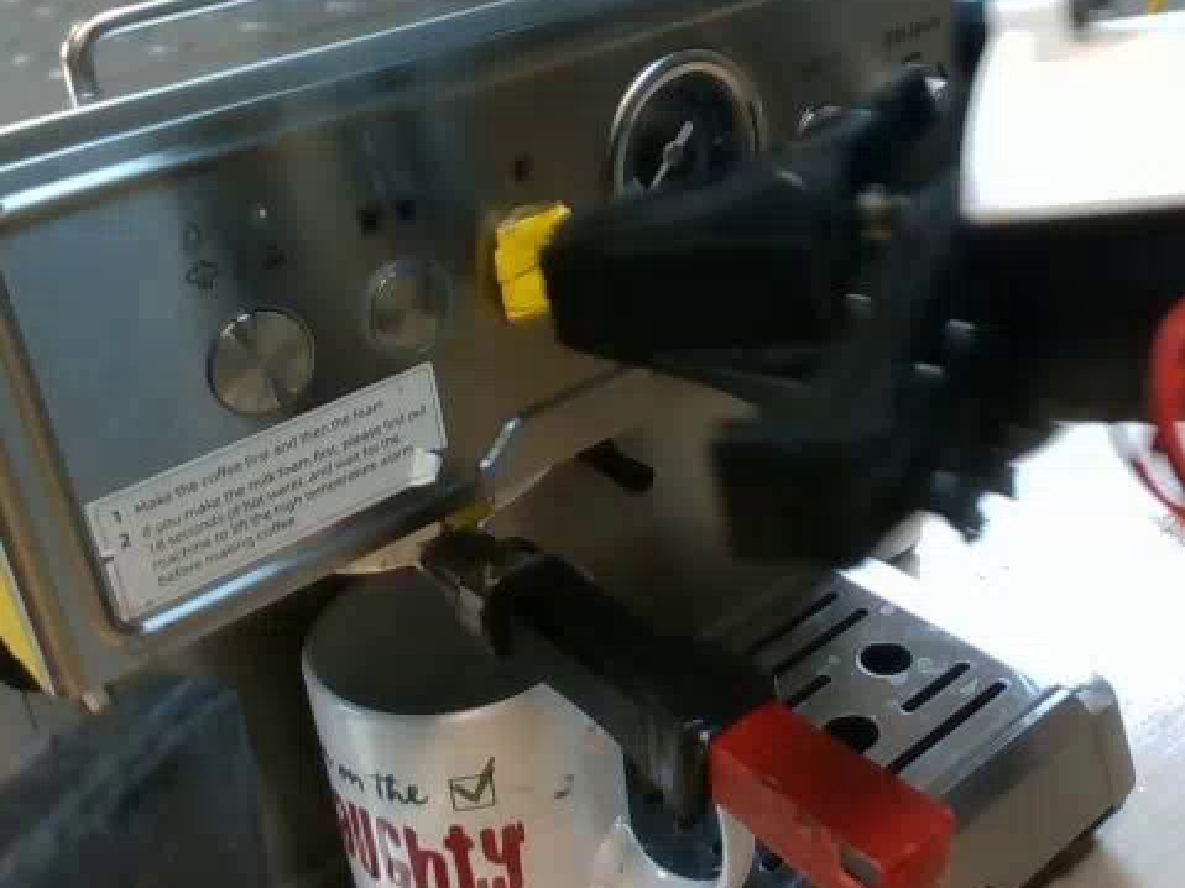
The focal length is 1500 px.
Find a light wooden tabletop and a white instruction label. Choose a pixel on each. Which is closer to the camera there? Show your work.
Light wooden tabletop: pixel (1139, 572), depth: about 66.3 cm
White instruction label: pixel (273, 498), depth: about 27.9 cm
Compare the depths: 27.9 < 66.3
Closer: white instruction label
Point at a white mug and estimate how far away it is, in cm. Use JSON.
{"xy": [458, 819], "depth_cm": 38.8}
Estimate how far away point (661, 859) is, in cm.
43.4
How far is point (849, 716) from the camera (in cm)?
50.6
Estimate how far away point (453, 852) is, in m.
0.394
